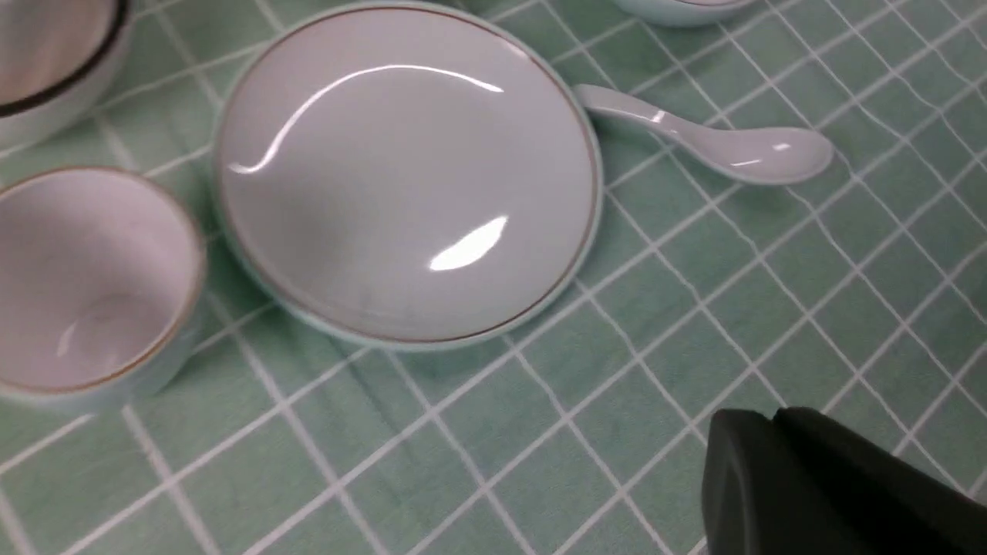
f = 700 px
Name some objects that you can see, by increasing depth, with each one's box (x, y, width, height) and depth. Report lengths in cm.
1. white ceramic bowl: [0, 0, 133, 150]; 26.0 cm
2. white ceramic bowl: [0, 167, 206, 245]; 27.9 cm
3. white ceramic plate: [216, 2, 386, 347]; 33.5 cm
4. white soup spoon: [574, 85, 260, 100]; 38.3 cm

